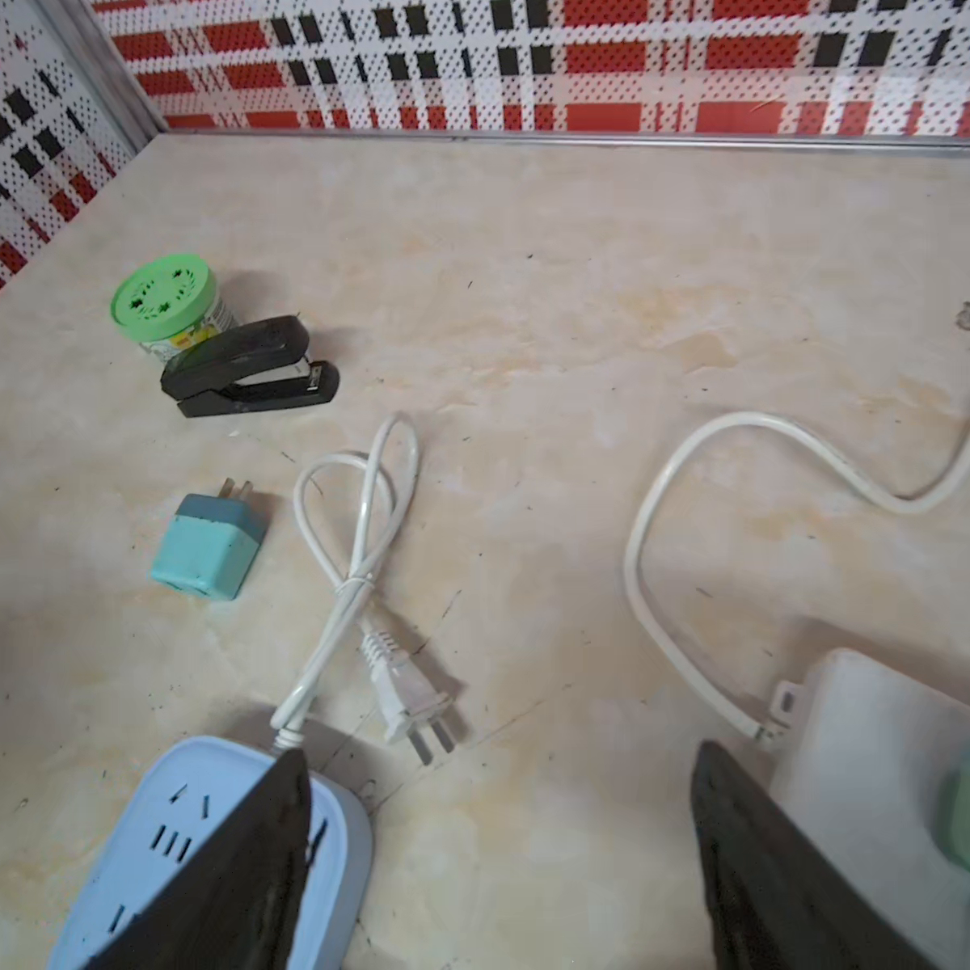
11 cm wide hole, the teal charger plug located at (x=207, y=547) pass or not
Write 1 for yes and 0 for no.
1
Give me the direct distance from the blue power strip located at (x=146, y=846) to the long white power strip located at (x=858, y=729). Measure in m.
0.266
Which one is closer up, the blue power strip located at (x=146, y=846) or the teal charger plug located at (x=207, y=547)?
blue power strip
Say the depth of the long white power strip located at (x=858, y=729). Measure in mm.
190
